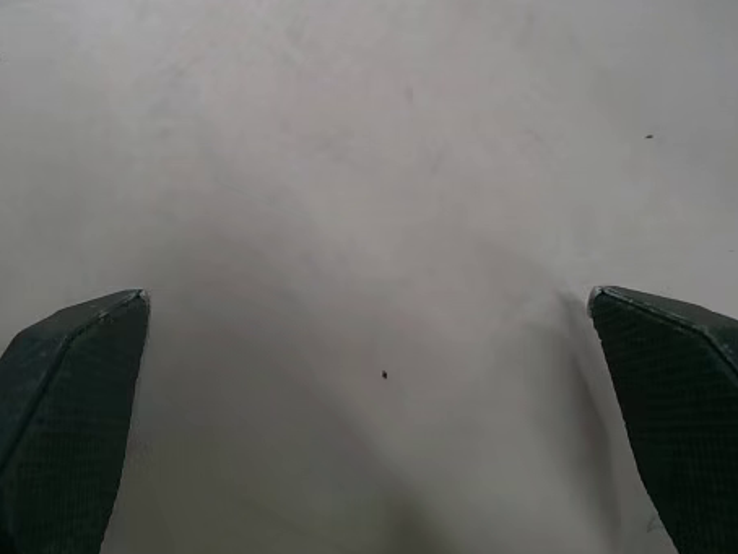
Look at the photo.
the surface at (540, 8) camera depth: 0.155 meters
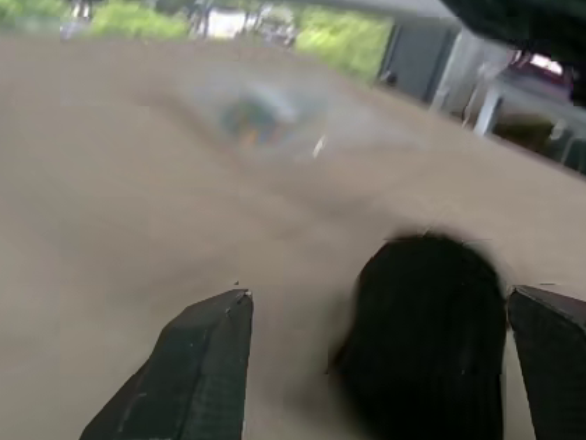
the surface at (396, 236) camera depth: 0.353 meters
